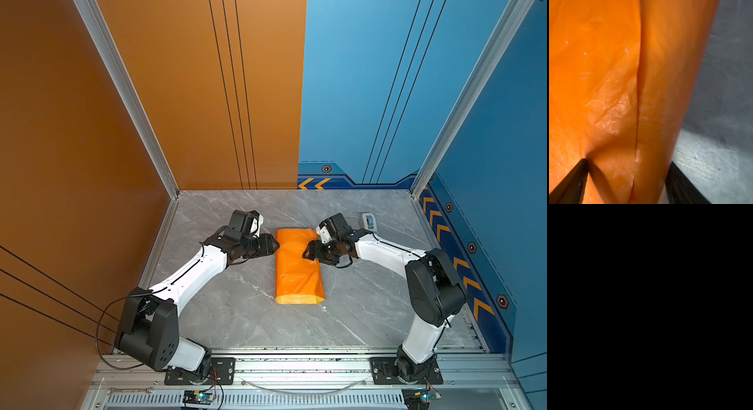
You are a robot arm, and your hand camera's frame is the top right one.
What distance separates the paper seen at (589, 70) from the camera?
About 0.062 m.

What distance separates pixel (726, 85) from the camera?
About 0.115 m.

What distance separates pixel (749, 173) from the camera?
About 0.121 m.

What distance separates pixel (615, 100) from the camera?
About 0.061 m.

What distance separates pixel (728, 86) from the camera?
About 0.114 m.

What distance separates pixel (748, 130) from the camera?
About 0.116 m.

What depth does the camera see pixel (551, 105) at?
About 0.086 m.

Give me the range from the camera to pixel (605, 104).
About 0.063 m.

